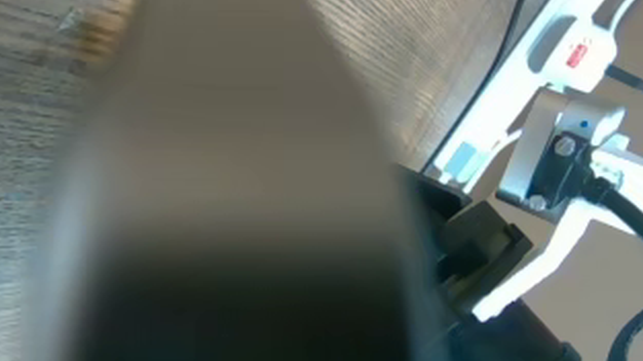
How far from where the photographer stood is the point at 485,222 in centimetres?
25.8

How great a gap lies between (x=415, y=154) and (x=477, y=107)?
0.251 feet

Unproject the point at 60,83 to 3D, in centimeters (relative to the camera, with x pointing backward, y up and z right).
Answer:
(-16.6, 2.6, -6.8)

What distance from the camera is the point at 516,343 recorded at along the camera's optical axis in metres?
0.247

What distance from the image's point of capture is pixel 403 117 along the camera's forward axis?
0.414 m

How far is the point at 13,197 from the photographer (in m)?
0.177

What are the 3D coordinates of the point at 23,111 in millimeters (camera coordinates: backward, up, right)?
(-161, 18, -76)

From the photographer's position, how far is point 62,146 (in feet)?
0.597

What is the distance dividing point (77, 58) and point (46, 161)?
3.3cm

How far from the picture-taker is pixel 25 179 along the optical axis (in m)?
0.177

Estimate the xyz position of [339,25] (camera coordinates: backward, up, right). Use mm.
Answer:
(-273, 63, 7)

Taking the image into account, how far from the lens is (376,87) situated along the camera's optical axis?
0.347 meters

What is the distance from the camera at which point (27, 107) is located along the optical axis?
0.529ft

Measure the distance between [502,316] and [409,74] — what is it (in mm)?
162

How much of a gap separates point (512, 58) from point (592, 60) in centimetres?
5.3

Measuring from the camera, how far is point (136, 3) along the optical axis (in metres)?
0.171
